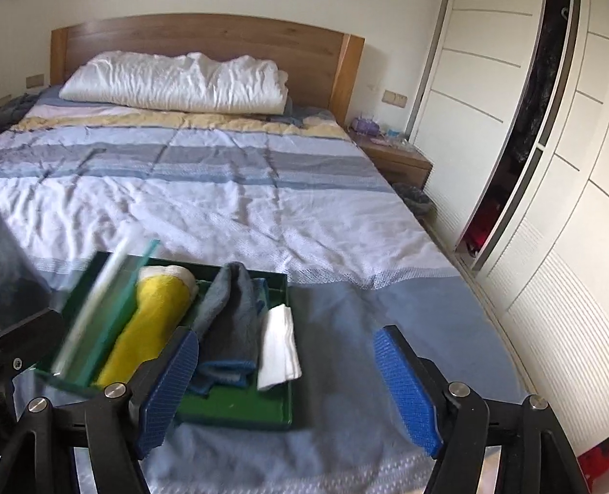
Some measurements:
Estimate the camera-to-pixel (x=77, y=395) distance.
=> Roughly 232 mm
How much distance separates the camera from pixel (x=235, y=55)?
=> Roughly 1276 mm
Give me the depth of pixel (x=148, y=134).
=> Roughly 864 mm
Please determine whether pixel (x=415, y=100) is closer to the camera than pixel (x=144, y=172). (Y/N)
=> N
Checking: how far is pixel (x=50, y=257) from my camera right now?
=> Roughly 366 mm
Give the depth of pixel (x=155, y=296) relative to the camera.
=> Roughly 324 mm
